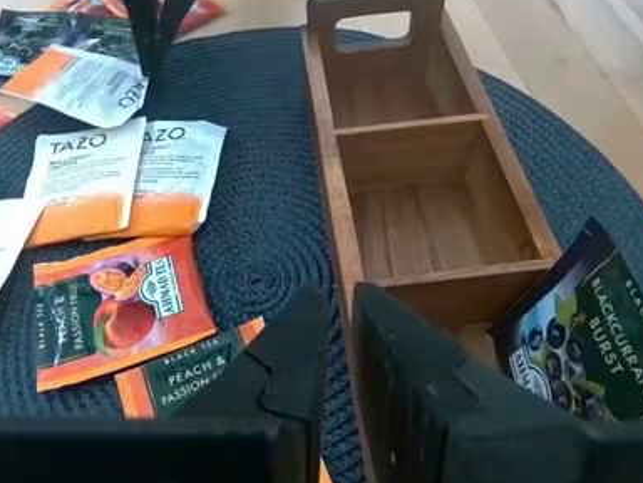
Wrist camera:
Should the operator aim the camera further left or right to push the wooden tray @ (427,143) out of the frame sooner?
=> left
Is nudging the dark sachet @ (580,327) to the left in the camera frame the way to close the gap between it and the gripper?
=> yes
